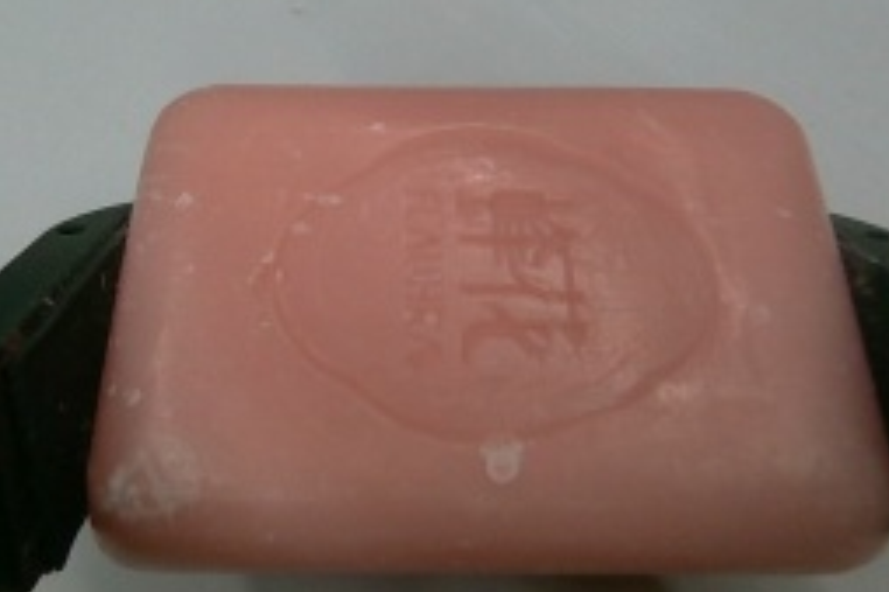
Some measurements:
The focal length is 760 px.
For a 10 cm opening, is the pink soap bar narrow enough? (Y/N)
Y.
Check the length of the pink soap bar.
Approx. 7.3 cm.
